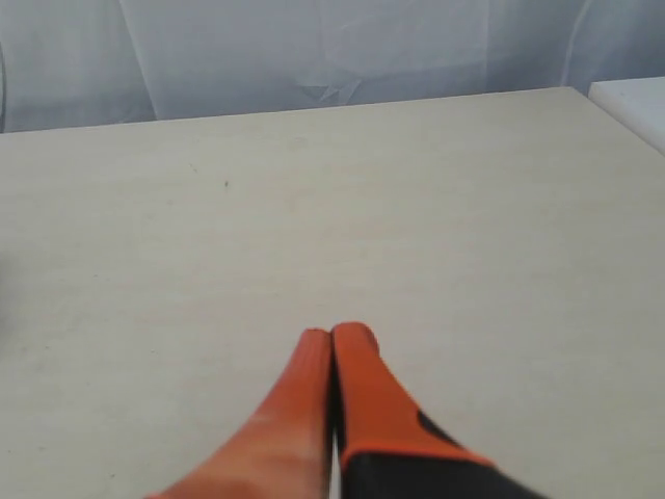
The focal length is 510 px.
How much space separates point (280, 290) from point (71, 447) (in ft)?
0.537

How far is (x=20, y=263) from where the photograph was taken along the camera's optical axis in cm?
43.4

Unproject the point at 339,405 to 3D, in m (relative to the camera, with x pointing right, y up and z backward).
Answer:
(0.002, -0.034, -0.098)

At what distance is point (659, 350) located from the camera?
32.7 cm

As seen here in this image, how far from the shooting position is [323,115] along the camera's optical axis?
2.151ft

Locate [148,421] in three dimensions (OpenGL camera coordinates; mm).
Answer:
(-107, -113, -302)

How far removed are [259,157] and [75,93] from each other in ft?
1.060

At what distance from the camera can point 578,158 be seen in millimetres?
531

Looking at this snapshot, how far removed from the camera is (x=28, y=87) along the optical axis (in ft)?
2.305

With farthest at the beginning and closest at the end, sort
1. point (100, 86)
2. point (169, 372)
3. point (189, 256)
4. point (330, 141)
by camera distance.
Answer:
1. point (100, 86)
2. point (330, 141)
3. point (189, 256)
4. point (169, 372)

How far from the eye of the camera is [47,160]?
592 mm

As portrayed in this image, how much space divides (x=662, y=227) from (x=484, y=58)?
36.8 cm

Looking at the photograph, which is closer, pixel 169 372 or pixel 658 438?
pixel 658 438

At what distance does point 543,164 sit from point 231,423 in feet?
1.305

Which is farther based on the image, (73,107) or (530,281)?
(73,107)

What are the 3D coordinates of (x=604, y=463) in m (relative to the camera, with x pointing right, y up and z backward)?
(0.142, -0.123, -0.269)

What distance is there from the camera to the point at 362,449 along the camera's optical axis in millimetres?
70

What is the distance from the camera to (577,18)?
0.690 m

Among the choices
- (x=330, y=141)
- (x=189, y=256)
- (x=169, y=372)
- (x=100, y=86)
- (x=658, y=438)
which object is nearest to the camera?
(x=658, y=438)

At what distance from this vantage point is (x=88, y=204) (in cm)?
50.7

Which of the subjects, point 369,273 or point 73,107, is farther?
point 73,107

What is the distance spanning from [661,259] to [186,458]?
1.207ft

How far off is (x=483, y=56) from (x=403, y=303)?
1.549 feet
